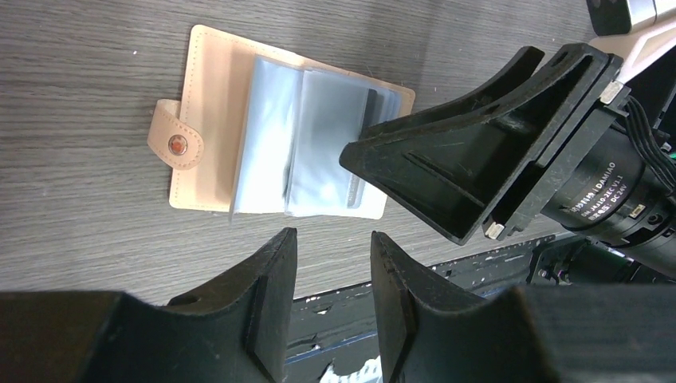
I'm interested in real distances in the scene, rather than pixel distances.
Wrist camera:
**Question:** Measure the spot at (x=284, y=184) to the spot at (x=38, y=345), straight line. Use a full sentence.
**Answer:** A straight line from the spot at (x=284, y=184) to the spot at (x=38, y=345) would be 21.1 centimetres long.

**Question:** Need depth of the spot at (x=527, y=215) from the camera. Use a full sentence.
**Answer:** Seen from the camera, the spot at (x=527, y=215) lies at a depth of 17.1 centimetres.

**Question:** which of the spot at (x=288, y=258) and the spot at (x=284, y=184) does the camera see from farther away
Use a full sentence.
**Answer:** Of the spot at (x=288, y=258) and the spot at (x=284, y=184), the camera is farther from the spot at (x=284, y=184).

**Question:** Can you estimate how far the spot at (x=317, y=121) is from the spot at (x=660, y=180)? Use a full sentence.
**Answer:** The Euclidean distance from the spot at (x=660, y=180) to the spot at (x=317, y=121) measures 18.9 centimetres.

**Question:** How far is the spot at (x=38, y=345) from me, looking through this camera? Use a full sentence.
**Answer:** The camera is separated from the spot at (x=38, y=345) by 3.1 centimetres.

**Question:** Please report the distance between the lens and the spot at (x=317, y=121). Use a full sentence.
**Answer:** The z-distance from the camera to the spot at (x=317, y=121) is 23.5 centimetres.

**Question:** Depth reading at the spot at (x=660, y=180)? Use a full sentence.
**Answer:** The z-distance from the camera to the spot at (x=660, y=180) is 16.5 centimetres.

